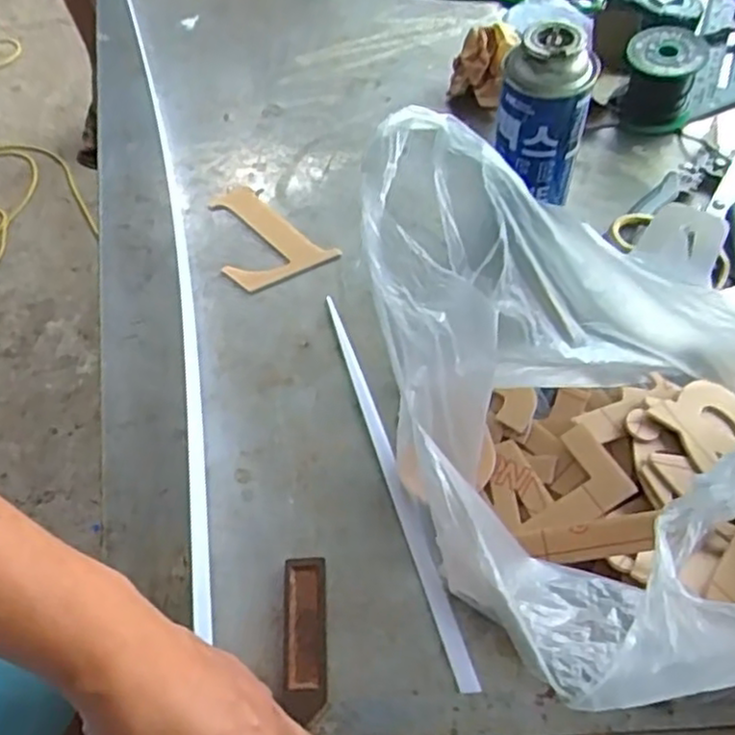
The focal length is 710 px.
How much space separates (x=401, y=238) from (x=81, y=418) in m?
1.278

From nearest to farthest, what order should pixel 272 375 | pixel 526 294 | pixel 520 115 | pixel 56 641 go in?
pixel 56 641 → pixel 526 294 → pixel 520 115 → pixel 272 375

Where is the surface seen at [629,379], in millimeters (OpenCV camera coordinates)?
(186, 9, 500)

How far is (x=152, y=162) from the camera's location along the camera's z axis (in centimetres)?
69.2

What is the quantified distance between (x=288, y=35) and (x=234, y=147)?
0.567 feet

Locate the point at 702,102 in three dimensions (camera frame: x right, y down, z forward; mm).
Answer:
(340, -269, 715)

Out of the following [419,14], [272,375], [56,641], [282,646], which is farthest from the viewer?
[419,14]

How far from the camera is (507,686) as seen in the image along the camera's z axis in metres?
0.425

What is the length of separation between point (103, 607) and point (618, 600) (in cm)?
25.8

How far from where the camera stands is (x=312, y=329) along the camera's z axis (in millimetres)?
583

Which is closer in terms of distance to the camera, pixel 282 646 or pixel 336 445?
pixel 282 646

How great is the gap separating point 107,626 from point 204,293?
1.122 ft

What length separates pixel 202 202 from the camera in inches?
26.28

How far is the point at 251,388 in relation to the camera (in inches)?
21.99

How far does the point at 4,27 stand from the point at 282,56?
5.744ft

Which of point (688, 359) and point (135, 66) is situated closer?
point (688, 359)

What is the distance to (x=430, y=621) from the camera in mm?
450

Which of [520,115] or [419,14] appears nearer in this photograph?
[520,115]

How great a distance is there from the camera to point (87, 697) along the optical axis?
12.07 inches

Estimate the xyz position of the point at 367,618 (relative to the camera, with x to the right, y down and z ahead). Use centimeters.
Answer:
(0.0, 16.2, 45.5)

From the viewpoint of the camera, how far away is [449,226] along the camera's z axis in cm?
32.9

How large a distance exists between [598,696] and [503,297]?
0.636ft

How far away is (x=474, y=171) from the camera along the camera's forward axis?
337 mm
